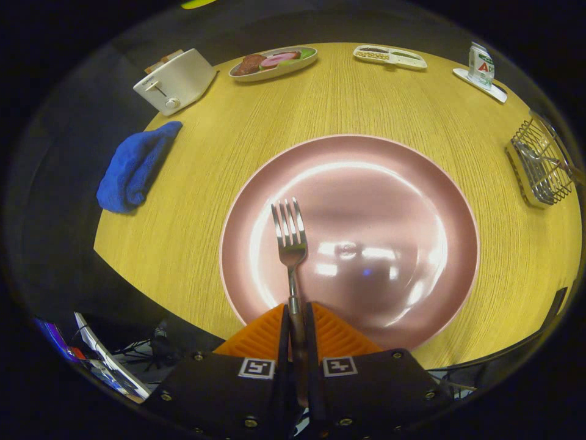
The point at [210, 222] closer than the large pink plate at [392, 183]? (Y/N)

N

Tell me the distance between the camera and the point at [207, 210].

20.1 cm

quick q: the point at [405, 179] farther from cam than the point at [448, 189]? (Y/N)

Y

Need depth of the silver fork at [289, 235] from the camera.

16.0 cm

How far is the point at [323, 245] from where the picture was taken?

15.3 cm

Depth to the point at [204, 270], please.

17.9 cm

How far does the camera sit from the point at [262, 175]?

16.2 cm

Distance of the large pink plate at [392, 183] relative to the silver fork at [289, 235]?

10.1 cm

